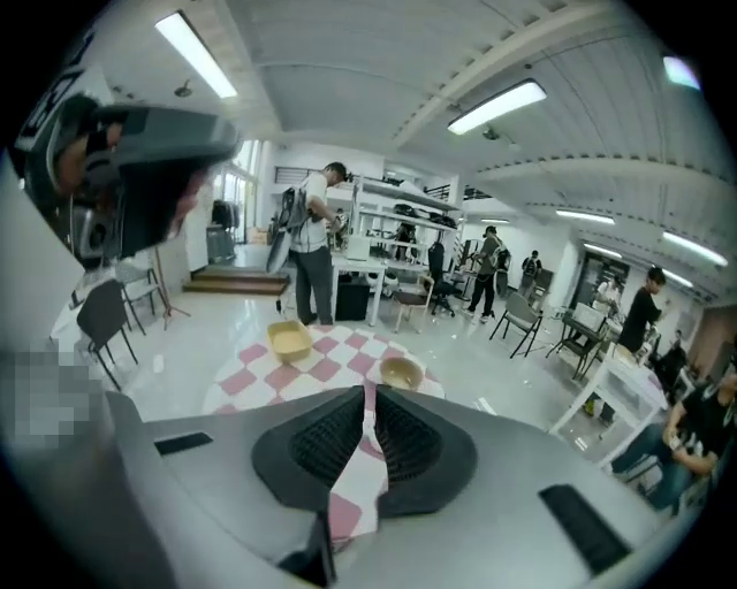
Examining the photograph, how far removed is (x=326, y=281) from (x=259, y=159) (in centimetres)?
697.1

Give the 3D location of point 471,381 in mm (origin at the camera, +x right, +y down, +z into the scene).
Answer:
(1014, 835, 1470)

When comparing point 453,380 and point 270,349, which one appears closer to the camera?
point 270,349

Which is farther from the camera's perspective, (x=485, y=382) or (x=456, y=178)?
(x=456, y=178)

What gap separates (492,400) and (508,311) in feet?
4.049

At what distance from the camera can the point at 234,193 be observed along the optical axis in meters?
3.829

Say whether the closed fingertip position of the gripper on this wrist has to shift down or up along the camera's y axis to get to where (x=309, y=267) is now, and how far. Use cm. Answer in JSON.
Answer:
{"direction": "up", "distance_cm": 33.3}

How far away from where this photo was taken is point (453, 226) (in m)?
2.906

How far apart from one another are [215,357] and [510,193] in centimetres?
584.6

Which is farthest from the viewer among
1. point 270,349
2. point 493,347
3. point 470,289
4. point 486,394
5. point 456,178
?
point 470,289

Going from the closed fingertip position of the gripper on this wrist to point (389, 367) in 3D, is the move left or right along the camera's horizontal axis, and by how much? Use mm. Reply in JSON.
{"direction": "right", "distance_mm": 67}

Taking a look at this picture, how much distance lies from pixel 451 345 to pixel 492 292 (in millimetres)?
1571

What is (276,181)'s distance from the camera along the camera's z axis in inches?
232.59

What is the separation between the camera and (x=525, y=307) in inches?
65.20

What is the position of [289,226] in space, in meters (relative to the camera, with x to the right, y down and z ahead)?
(-0.671, -0.602, 1.333)

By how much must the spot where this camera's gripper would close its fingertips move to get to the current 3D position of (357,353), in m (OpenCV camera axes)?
(-0.031, 0.136, 0.454)

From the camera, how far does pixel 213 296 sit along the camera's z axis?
2.100 metres

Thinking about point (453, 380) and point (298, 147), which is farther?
point (298, 147)

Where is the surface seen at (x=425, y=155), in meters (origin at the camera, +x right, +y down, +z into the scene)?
(1.074, -2.687, 2.671)

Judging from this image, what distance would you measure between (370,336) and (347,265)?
3.921 feet

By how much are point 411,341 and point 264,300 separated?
82.30 inches

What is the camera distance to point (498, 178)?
8.100 ft

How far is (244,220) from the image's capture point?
4775 millimetres

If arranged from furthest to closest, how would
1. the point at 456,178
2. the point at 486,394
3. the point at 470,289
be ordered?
the point at 470,289, the point at 456,178, the point at 486,394

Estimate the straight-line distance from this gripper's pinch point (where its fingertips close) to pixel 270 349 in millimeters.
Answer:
507

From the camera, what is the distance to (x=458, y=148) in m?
2.215

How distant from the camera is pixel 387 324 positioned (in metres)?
2.272
